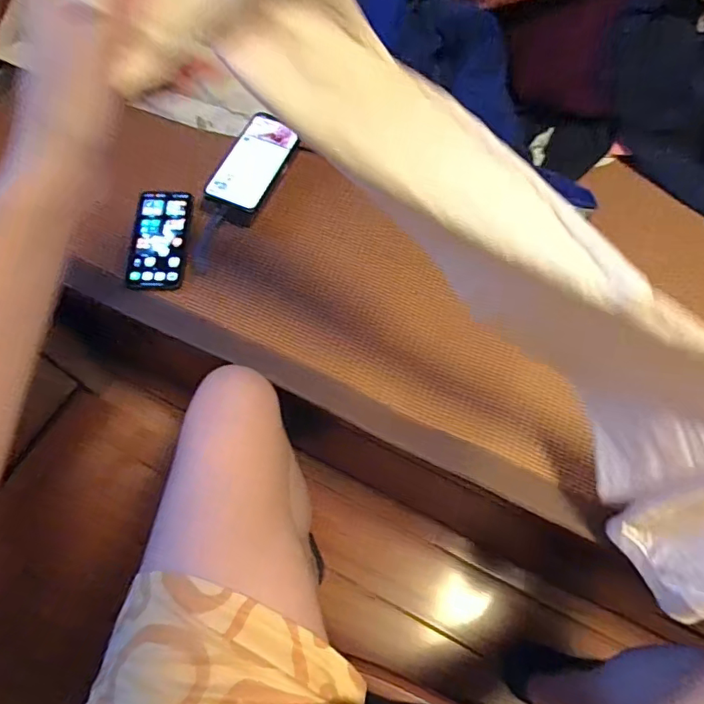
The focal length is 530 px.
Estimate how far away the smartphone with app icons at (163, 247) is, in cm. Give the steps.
Opposite edges: (168, 191), (151, 290)
Real size ≈ 13.3 cm
Size in the image = √((168 − 151)² + (290 − 191)²) = 100 px
Depth = focal length × real size ÷ size in the image = 530 × 13.3 ÷ 100 = 70.5 cm
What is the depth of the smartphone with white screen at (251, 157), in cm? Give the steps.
Opposite edges: (281, 122), (224, 205)
Real size ≈ 13.8 cm
Size in the image = √((281 − 224)² + (205 − 122)²) = 101 px
Depth = focal length × real size ÷ size in the image = 530 × 13.8 ÷ 101 = 72.4 cm
